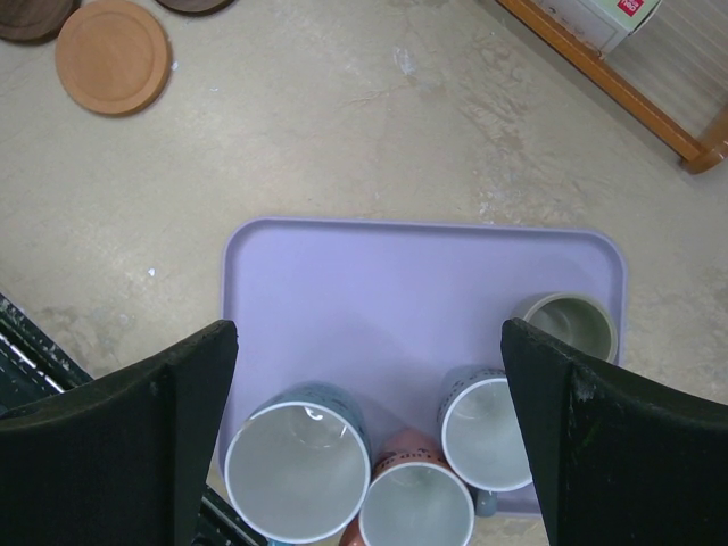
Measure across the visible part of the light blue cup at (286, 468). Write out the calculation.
Actual size ≈ 8.4 cm
Edge pixels: (226, 486), (368, 445)
Size in the image = √((368 − 226)² + (486 − 445)²) = 148 px
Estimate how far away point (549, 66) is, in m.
0.35
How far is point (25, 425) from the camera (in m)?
0.06
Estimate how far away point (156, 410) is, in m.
0.09
